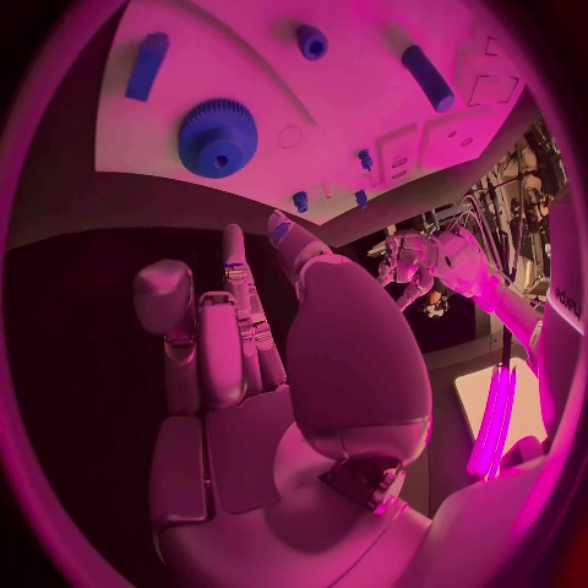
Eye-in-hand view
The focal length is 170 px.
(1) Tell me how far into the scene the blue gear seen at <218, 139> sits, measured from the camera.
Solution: 0.083 m
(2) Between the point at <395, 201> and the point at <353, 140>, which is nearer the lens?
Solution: the point at <353, 140>
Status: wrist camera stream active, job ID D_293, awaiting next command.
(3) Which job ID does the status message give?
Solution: The job ID is D_293.
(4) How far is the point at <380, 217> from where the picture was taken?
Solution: 0.462 m
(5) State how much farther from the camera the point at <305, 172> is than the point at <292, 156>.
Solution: 0.031 m
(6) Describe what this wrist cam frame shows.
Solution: A robot hand with jointed fingers is reaching toward a pale board holding several blue parts, with another robotic hand and some cabling off to the right.
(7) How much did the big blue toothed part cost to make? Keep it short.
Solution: Can't tell from a photo.
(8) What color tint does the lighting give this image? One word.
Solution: Magenta
